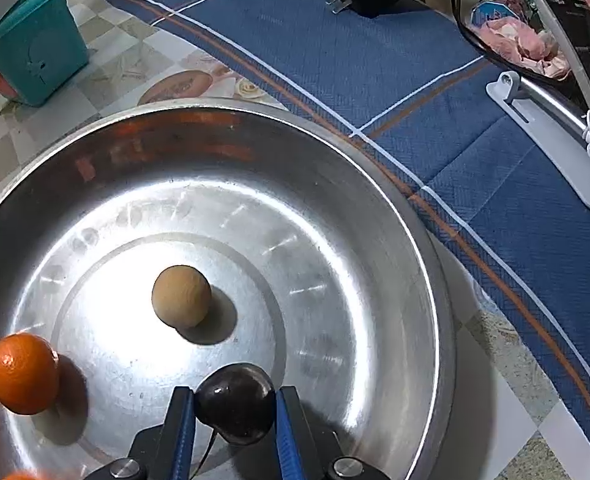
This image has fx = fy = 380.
Camera distance of the wide basin located at (386, 224)?
Answer: Its depth is about 14.6 cm.
Estimate the distance between the camera and the dark plum located at (236, 411).
Answer: Somewhere near 10.8 cm.
In this picture, how far from the camera is the small tan fruit located at (181, 296)?
Answer: Close to 14.0 cm.
Are the camera and the oranges located at (23, 374) more than 4.7 cm apart? (Y/N)
Answer: Y
How distant is the wide basin located at (386, 224) from the small tan fruit located at (181, 296)?
Answer: The distance is about 8.5 cm.
Estimate depth: pixel (275, 262).
Answer: Close to 17.0 cm.
If I'm looking through this camera, how far away is pixel (246, 479)?
Answer: Looks like 12.6 cm.
